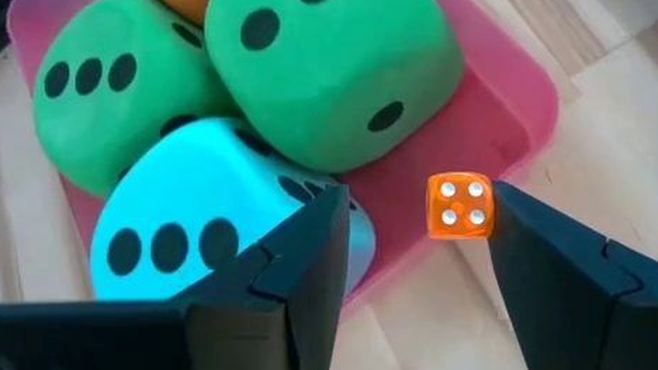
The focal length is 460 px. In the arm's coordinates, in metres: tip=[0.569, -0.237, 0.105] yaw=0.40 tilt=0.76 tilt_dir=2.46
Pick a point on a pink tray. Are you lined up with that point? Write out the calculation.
Pink tray: pixel (487, 134)
Spot straight below the gripper: (426, 208)
Gap right in the image ≈ -0.004 m
Gap up in the image ≈ 0.045 m
Image right, in the arm's axes = (cos(yaw), sin(yaw)) = (cos(0.40), sin(0.40)) = (0.921, 0.389)
Image up, in the arm's axes = (-sin(yaw), cos(yaw)) = (-0.389, 0.921)
Move = gap right × image right + gap up × image up = -0.004 × (0.921, 0.389) + 0.045 × (-0.389, 0.921) = (-0.021, 0.040) m
Goal = tip + move = (0.569, -0.237) + (-0.021, 0.040) = (0.548, -0.197) m
Length of the move = √((-0.021)² + 0.040²) = 0.045 m
Lined up (within 0.02 m)? 0.045 ≥ 0.02, so no
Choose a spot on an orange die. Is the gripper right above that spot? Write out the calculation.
Orange die: pixel (459, 196)
Spot straight below the gripper: (426, 208)
Gap right in the image ≈ 0.008 m
Gap up in the image ≈ 0.002 m
Image right, in the arm's axes = (cos(yaw), sin(yaw)) = (cos(0.40), sin(0.40)) = (0.921, 0.389)
Image up, in the arm's axes = (-sin(yaw), cos(yaw)) = (-0.389, 0.921)
Move = gap right × image right + gap up × image up = 0.008 × (0.921, 0.389) + 0.002 × (-0.389, 0.921) = (0.007, 0.005) m
Goal = tip + move = (0.569, -0.237) + (0.007, 0.005) = (0.576, -0.232) m
Length of the move = √(0.007² + 0.005²) = 0.009 m
Lined up (within 0.02 m)? 0.009 < 0.02, so yes
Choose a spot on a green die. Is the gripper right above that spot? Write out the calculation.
Green die: pixel (333, 48)
Spot straight below the gripper: (426, 208)
Gap right in the image ≈ -0.038 m
Gap up in the image ≈ 0.057 m
Image right, in the arm's axes = (cos(yaw), sin(yaw)) = (cos(0.40), sin(0.40)) = (0.921, 0.389)
Image up, in the arm's axes = (-sin(yaw), cos(yaw)) = (-0.389, 0.921)
Move = gap right × image right + gap up × image up = -0.038 × (0.921, 0.389) + 0.057 × (-0.389, 0.921) = (-0.057, 0.038) m
Goal = tip + move = (0.569, -0.237) + (-0.057, 0.038) = (0.512, -0.199) m
Length of the move = √((-0.057)² + 0.038²) = 0.069 m
Lined up (within 0.02 m)? 0.069 ≥ 0.02, so no
